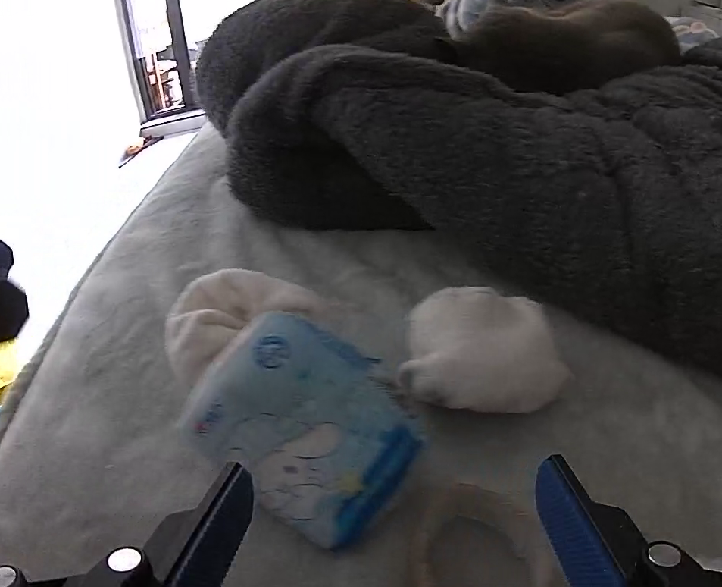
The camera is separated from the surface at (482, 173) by 9 inches.
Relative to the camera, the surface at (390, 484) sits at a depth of 6 inches.
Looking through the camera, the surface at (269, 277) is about 8 inches away.
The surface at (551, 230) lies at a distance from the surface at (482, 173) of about 2 inches.
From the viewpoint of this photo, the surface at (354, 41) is 13 inches away.
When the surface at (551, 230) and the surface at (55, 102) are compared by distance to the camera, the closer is the surface at (551, 230).
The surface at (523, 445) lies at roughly 7 inches from the camera.
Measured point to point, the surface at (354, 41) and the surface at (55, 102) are 65 inches apart.
